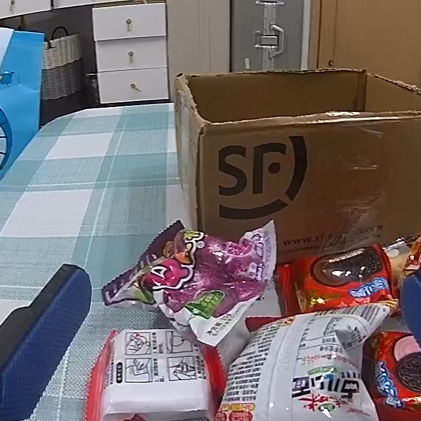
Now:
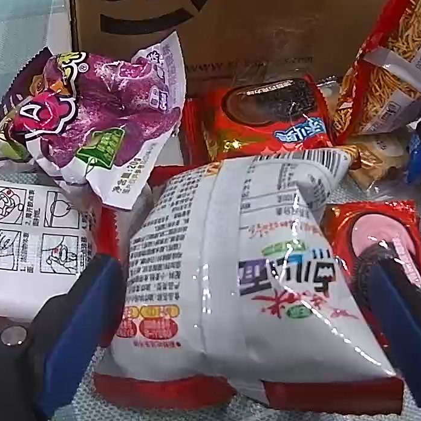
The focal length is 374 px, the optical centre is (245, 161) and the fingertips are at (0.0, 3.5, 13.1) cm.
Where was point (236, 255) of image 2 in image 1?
[293, 374]
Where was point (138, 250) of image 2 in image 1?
[234, 371]
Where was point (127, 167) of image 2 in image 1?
[221, 319]
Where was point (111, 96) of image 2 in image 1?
[219, 267]
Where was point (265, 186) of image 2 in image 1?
[317, 332]
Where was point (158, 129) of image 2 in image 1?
[250, 294]
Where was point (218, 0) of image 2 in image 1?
[305, 191]
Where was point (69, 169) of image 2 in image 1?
[179, 314]
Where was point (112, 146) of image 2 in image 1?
[212, 303]
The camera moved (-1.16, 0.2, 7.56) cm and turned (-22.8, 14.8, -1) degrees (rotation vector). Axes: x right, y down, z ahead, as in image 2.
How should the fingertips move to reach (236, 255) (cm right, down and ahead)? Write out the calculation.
Same point in image 1: (293, 374)
Lens distortion: too large to triangulate
Depth by eye ≈ 10.5 cm
Right of the camera = (x - centre x) · depth / focal length = (236 - 245) · 10.5 / 374 = -0.3 cm
Down from the camera = (y - centre y) · depth / focal length = (255 - 161) · 10.5 / 374 = 2.6 cm
From the fingertips = (right, down, depth) - fingertips = (-0.3, 2.6, 10.5) - (0.0, 3.5, 13.1) = (-0.3, -0.9, -2.6) cm
Between the fingers? maybe
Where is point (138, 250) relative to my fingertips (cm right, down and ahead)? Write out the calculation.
Same point in image 1: (234, 371)
Lens distortion: too large to triangulate
Depth by eye ≈ 12.0 cm
Right of the camera ≈ -3.6 cm
Down from the camera ≈ 3.0 cm
From the fingertips = (right, down, depth) - fingertips = (-3.6, 3.0, 12.0) - (0.0, 3.5, 13.1) = (-3.6, -0.5, -1.1) cm
Between the fingers? maybe
